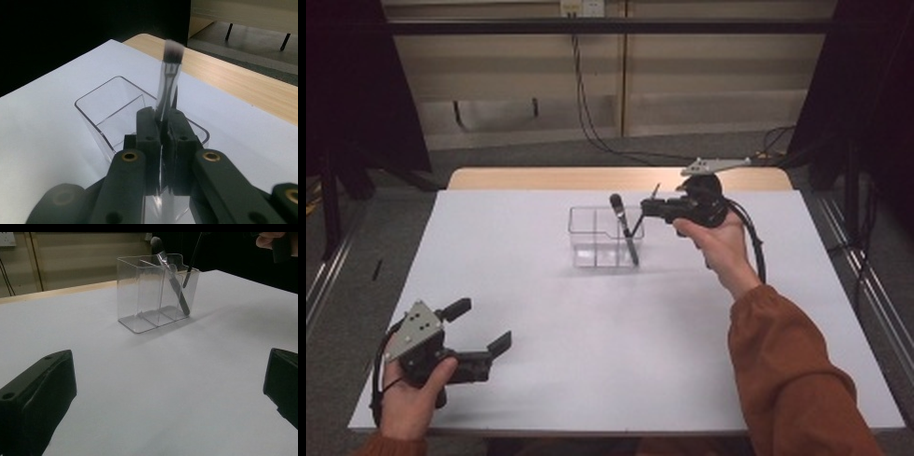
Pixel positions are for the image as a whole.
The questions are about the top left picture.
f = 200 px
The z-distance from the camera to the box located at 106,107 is 0.23 m.
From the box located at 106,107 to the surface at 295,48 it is 1.71 m.
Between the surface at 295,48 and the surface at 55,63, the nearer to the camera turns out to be the surface at 55,63.
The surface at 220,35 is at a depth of 1.76 m.
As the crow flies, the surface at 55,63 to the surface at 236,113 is 0.71 m.
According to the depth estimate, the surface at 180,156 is 0.08 m from the camera.
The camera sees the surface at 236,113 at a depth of 0.29 m.
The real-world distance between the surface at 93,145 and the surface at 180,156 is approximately 0.24 m.
